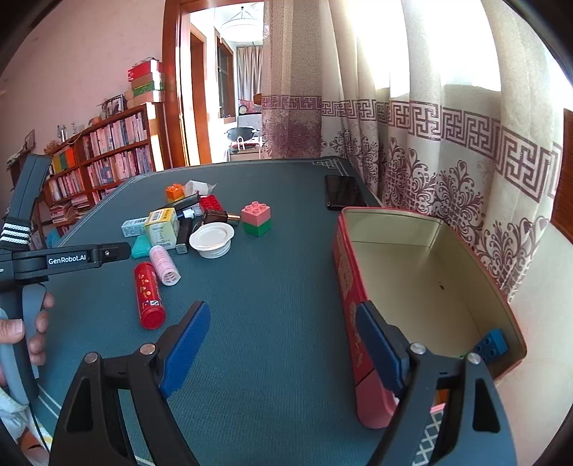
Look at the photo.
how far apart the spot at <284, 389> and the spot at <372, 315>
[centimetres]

roughly 11.8 centimetres

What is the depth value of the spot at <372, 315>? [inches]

roughly 3.7 inches

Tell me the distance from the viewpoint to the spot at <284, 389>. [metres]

roughly 0.159 metres

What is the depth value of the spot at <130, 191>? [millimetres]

roughly 548 millimetres

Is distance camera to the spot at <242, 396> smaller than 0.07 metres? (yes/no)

no

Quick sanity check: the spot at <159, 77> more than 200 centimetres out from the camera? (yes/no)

no

